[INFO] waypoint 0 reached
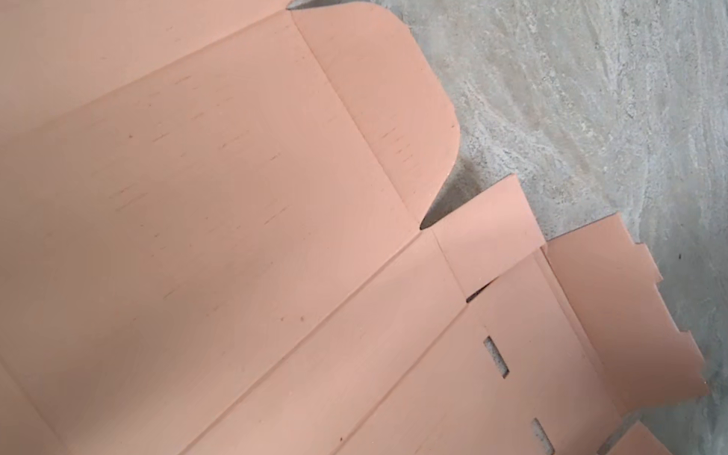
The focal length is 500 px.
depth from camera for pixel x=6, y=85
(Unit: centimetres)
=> Roughly 15.4 cm
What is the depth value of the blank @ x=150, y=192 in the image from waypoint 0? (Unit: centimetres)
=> Roughly 17.0 cm
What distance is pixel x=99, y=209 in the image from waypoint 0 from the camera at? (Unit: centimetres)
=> Roughly 16.2 cm
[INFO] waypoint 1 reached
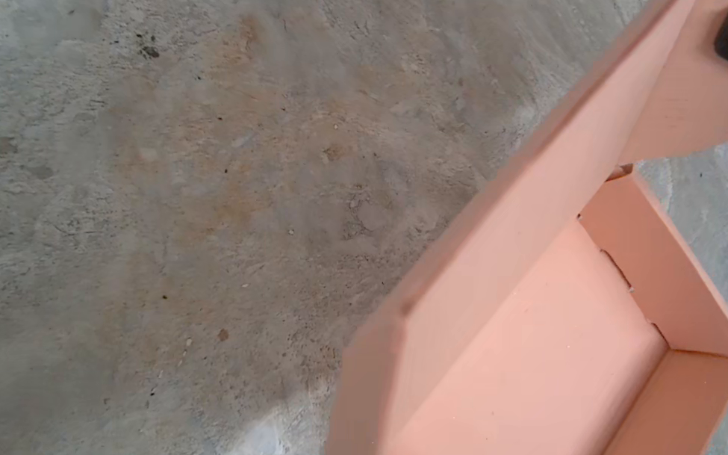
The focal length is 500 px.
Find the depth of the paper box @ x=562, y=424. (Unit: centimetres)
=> Roughly 24.3 cm
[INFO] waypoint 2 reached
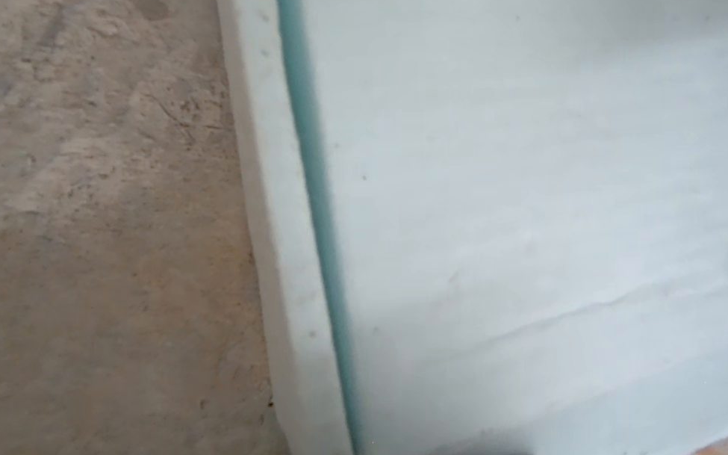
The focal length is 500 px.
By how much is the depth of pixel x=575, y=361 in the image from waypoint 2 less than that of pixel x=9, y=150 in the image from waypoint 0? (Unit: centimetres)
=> 6.5 cm
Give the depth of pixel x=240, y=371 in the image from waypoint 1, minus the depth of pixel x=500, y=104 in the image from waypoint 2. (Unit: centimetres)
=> 10.9 cm
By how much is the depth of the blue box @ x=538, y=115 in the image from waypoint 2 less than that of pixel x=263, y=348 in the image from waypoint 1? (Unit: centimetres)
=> 11.2 cm
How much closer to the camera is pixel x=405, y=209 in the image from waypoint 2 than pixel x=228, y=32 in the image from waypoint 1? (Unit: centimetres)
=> 14.2 cm
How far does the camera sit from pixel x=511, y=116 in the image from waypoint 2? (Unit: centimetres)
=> Roughly 8.3 cm
